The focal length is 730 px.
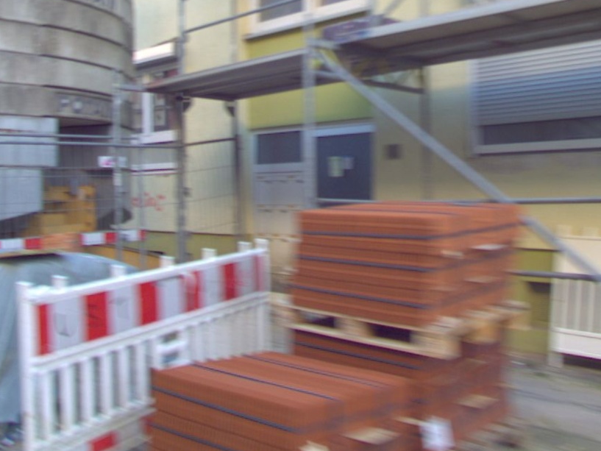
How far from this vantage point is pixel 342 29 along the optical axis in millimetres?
6230

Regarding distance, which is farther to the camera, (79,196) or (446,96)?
(79,196)

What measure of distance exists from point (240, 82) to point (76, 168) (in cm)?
213

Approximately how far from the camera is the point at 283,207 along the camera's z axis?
8.44m

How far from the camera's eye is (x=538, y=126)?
6107 millimetres

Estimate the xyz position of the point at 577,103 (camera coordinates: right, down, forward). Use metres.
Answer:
(2.20, -0.95, 5.78)

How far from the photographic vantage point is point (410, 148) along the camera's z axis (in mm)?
6949

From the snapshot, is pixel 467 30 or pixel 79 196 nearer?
pixel 467 30

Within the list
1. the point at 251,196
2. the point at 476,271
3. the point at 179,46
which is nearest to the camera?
the point at 476,271

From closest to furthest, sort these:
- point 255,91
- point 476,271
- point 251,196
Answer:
point 476,271 → point 255,91 → point 251,196

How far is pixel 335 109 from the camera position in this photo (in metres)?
7.77

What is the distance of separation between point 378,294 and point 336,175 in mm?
1319

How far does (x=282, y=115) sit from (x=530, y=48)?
3.32 meters

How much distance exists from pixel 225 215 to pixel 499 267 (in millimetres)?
5374

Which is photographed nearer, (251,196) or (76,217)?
(76,217)

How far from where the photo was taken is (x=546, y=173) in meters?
6.00

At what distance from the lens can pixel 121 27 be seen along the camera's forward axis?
775 cm

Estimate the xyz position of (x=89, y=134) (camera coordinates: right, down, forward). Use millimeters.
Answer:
(-2275, -954, 7849)

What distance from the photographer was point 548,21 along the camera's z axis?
493 centimetres

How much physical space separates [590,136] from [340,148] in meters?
2.75

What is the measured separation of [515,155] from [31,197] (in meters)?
4.33

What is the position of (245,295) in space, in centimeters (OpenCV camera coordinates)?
(-63, 76, 835)

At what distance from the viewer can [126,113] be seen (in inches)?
311
